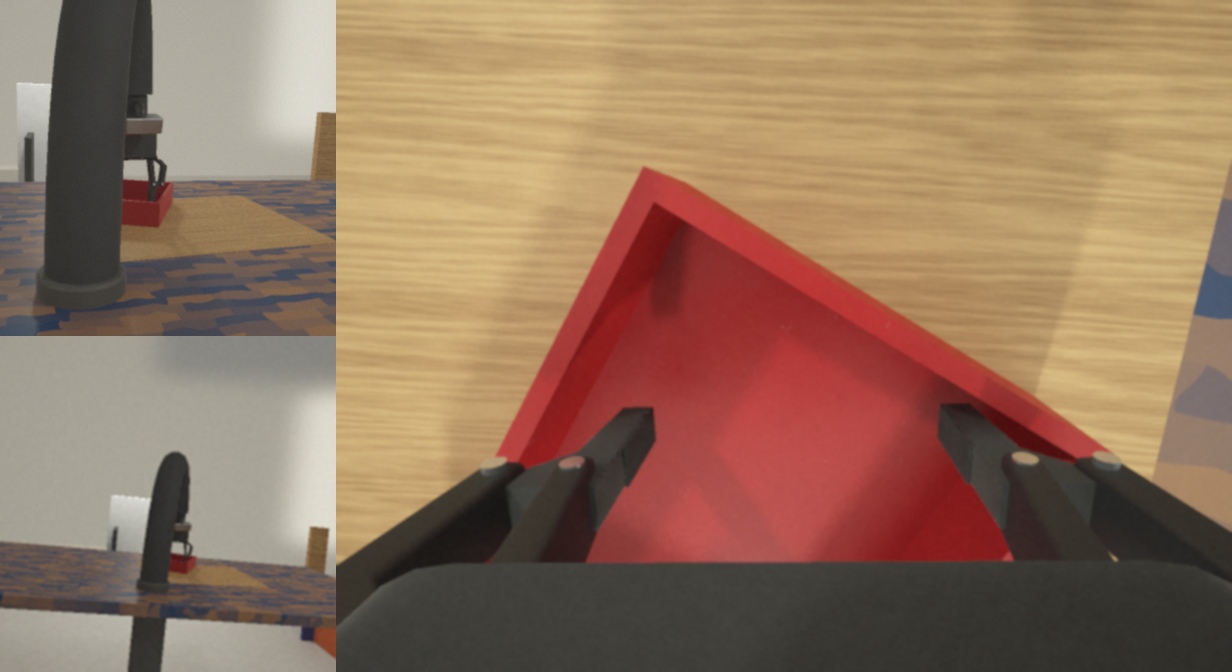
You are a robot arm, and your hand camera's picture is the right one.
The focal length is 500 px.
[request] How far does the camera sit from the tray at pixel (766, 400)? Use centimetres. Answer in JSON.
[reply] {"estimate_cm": 14.6}
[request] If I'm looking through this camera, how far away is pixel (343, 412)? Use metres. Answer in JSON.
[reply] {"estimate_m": 0.153}
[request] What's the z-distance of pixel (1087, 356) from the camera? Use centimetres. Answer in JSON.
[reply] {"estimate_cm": 14.4}
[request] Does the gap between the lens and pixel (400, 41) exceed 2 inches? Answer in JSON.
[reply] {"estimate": true}
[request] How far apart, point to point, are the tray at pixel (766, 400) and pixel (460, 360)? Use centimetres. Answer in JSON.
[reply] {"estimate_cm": 9.2}
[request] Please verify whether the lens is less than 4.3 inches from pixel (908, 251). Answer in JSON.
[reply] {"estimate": false}
